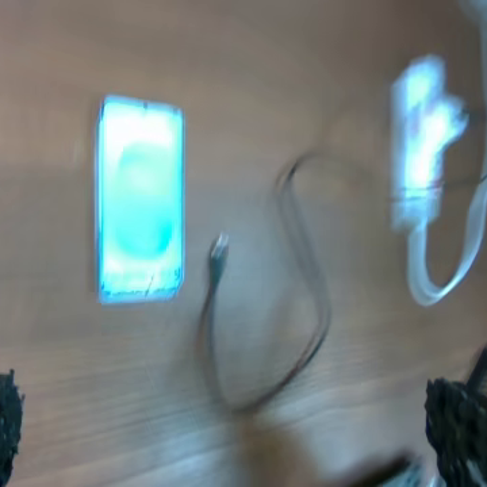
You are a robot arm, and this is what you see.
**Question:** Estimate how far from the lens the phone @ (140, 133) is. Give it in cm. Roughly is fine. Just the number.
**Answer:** 34

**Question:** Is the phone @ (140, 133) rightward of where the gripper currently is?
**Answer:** No

